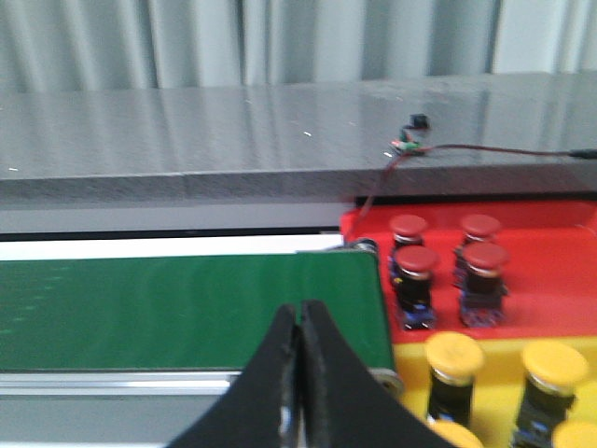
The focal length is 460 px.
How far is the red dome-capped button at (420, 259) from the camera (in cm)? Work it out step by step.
Physical size ≈ 3.6 cm
Edge pixels: (395, 259), (438, 259)
Apparent size = 438 - 395 = 43 px
Depth = focal length * physical size / apparent size = 460 * 3.6 / 43 = 38.5 cm
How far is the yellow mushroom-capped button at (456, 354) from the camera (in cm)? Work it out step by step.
Physical size ≈ 3.5 cm
Edge pixels: (426, 354), (483, 354)
Apparent size = 483 - 426 = 57 px
Depth = focal length * physical size / apparent size = 460 * 3.5 / 57 = 28.2 cm
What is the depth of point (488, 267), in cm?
39.1
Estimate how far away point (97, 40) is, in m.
1.09
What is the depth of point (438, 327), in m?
0.43
